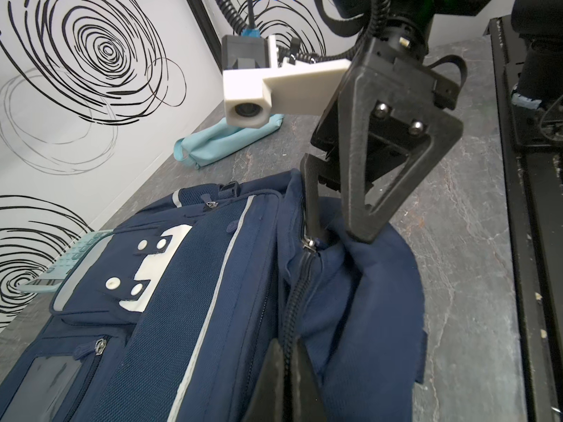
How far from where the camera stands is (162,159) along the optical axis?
0.70m

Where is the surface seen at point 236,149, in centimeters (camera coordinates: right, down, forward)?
(-10.0, -12.7, 53.0)

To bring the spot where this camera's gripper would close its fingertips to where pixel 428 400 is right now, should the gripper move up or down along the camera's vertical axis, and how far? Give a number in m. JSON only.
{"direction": "down", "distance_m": 0.083}

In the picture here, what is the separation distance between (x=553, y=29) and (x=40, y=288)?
743 millimetres

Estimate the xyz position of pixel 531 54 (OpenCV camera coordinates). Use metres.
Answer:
(0.292, -0.171, 0.270)

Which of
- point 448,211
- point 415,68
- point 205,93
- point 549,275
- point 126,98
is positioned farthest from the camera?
point 205,93

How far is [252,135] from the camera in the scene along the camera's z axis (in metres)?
0.52

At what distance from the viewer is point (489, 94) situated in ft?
1.17

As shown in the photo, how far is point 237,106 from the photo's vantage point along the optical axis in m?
0.16

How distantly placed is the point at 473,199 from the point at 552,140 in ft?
0.34

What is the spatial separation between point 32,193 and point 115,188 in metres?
0.15

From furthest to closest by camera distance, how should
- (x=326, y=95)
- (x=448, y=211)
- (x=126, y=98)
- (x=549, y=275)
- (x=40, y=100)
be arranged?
(x=126, y=98) → (x=40, y=100) → (x=448, y=211) → (x=549, y=275) → (x=326, y=95)

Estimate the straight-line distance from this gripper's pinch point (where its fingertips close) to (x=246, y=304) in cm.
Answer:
7.0

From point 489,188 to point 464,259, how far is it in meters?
0.10

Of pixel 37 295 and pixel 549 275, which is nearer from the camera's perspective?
pixel 549 275

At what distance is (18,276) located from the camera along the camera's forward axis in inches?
18.98

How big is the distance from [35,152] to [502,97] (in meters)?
0.84

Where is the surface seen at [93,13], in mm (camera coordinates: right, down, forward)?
(-421, -415, 547)

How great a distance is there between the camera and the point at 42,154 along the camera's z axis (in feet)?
1.65

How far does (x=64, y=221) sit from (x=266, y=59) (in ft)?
2.02

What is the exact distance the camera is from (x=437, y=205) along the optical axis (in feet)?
0.90

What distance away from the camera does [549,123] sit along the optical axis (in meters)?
0.27

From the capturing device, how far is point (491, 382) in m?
0.17

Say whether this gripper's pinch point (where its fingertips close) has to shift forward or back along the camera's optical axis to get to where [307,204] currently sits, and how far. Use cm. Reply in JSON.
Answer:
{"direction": "forward", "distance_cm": 7.9}

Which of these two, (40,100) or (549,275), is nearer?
(549,275)

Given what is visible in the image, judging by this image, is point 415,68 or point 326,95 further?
point 326,95

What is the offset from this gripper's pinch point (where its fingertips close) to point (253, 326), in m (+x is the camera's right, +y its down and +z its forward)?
(-0.019, 0.014, 0.052)
